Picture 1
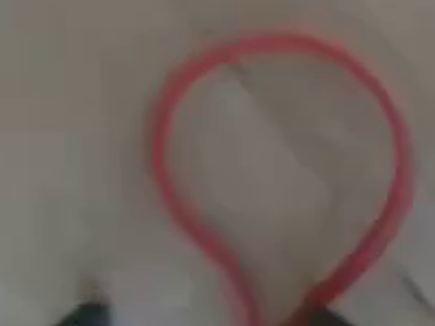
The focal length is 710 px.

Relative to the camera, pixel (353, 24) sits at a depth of 8.1 centimetres.
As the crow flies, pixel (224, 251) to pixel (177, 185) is 1.1 centimetres.
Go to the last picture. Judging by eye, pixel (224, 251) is 8.8 centimetres from the camera.
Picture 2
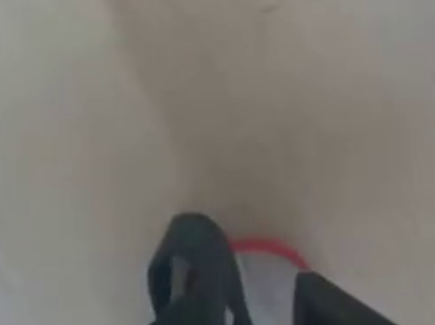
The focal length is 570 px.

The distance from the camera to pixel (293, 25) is 12.1 centimetres.
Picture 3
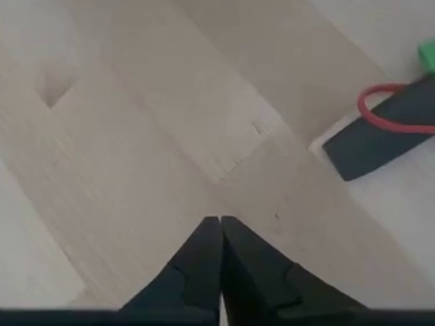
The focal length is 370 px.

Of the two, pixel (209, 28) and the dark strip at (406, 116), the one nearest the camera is the dark strip at (406, 116).
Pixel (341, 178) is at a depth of 17.8 centimetres.
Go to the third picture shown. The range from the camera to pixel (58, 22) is 21.6 centimetres.
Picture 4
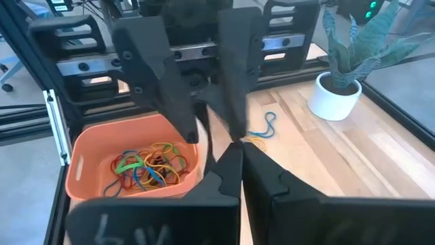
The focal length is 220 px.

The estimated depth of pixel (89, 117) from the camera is 51.5 centimetres.
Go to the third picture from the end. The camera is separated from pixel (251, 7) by 12.0 centimetres.
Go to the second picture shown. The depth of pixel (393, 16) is 12.2 centimetres.
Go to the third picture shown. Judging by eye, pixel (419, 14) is 17.6 centimetres from the camera.
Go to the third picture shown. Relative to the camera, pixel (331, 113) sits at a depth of 18.1 centimetres.
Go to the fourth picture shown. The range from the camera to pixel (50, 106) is 43.3 centimetres.
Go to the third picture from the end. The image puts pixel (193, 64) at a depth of 12.1 centimetres.
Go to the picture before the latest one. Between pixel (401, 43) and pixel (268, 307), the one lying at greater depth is pixel (401, 43).
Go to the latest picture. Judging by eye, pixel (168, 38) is 15.2 centimetres from the camera.
